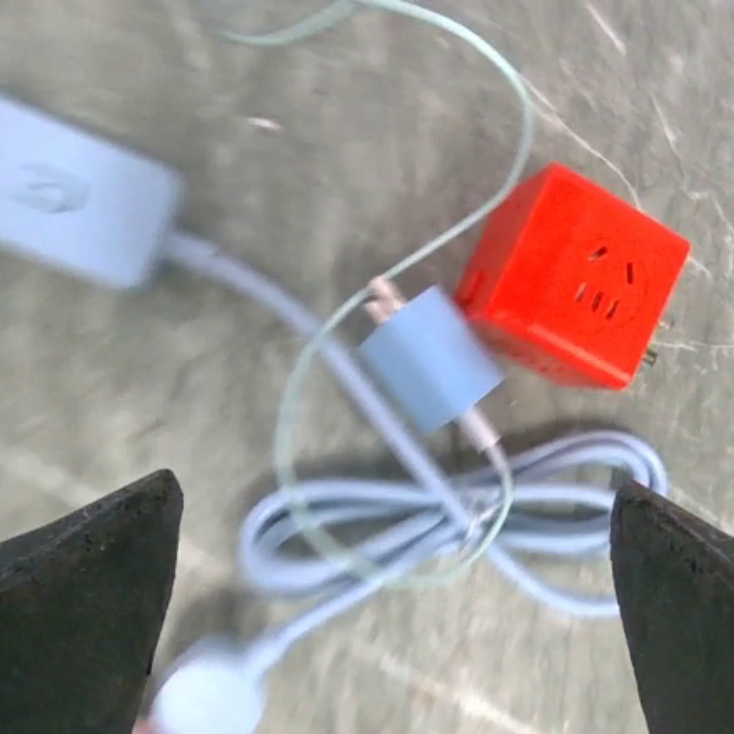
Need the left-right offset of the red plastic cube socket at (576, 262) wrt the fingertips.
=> From here, 5.6 centimeters right.
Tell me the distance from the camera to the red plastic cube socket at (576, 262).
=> Approximately 24.2 centimeters.
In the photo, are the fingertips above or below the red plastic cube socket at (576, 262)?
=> The fingertips appear below the red plastic cube socket at (576, 262) in the photo.
